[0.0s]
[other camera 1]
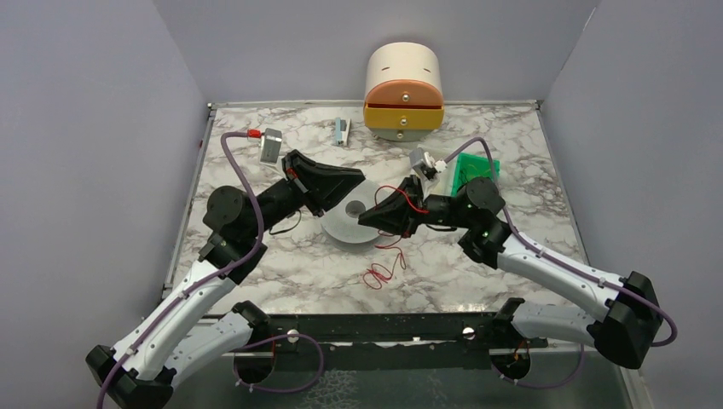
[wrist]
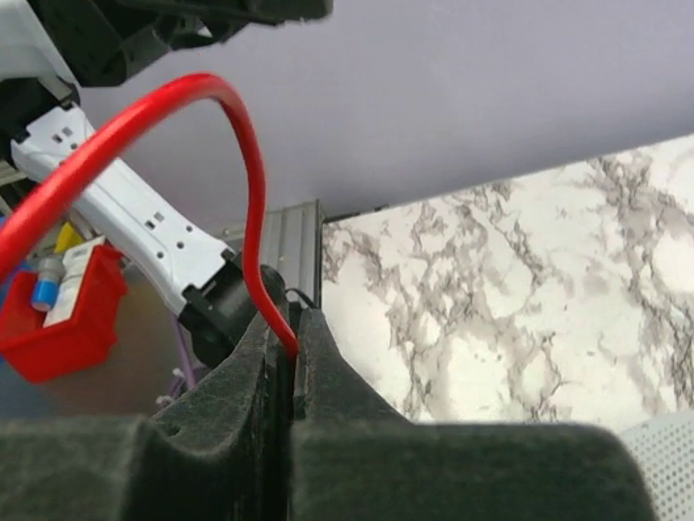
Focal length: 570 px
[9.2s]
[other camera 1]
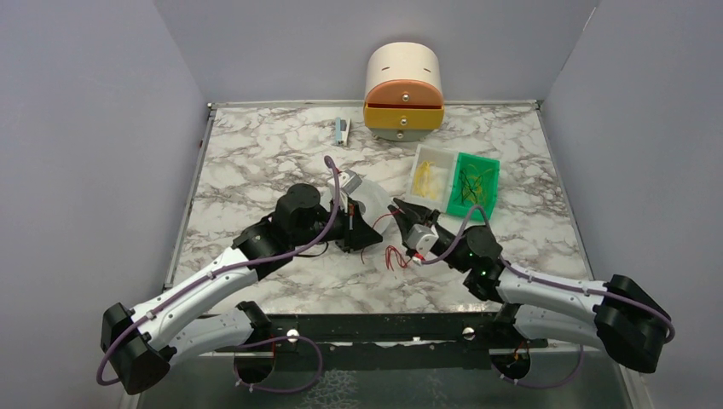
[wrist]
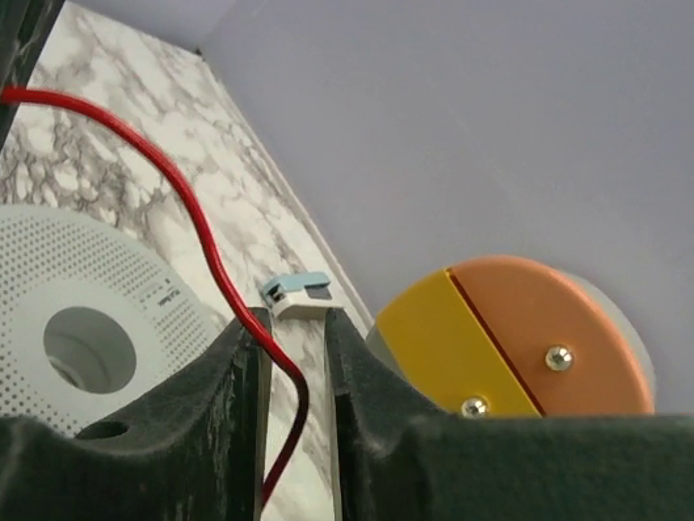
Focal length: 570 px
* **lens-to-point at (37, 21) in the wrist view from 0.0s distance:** 29 cm.
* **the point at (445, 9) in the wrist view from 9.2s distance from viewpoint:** 70 cm.
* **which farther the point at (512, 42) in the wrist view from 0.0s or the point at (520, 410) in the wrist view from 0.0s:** The point at (512, 42) in the wrist view from 0.0s.
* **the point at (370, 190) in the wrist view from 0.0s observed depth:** 77 cm.
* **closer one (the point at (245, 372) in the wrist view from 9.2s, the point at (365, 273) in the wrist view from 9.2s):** The point at (245, 372) in the wrist view from 9.2s.
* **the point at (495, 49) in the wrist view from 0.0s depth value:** 65 cm.
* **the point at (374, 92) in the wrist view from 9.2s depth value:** 74 cm.
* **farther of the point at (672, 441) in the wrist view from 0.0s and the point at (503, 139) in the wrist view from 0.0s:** The point at (503, 139) in the wrist view from 0.0s.
